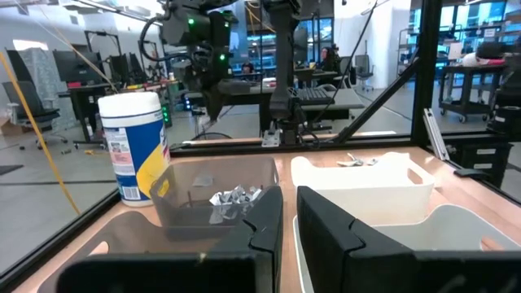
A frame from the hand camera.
[INFO] end effector lateral offset to the translucent brown bin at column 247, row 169 (centimetres; count right as positive): -4
